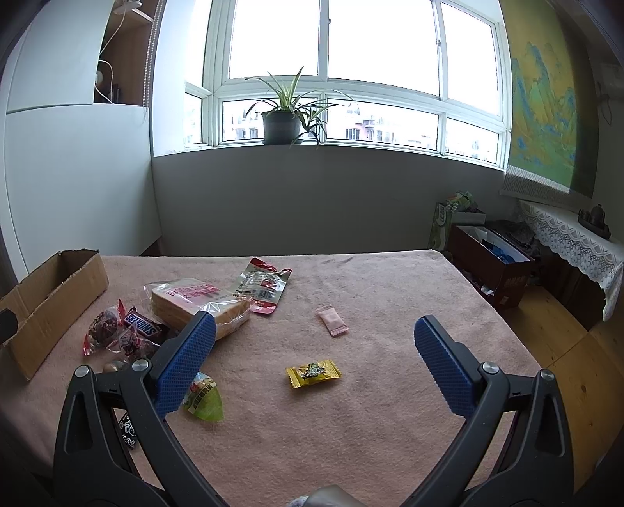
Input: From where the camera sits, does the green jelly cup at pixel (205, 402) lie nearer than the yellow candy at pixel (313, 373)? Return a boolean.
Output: True
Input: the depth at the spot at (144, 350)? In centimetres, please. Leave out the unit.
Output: 17.8
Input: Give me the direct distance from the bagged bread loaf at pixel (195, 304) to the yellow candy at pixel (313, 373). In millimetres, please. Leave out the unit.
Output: 135
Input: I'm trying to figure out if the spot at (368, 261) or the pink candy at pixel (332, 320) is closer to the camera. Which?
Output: pink candy at pixel (332, 320)
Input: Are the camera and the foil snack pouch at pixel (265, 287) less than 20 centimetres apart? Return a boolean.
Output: False
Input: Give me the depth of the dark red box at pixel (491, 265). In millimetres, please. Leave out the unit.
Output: 566
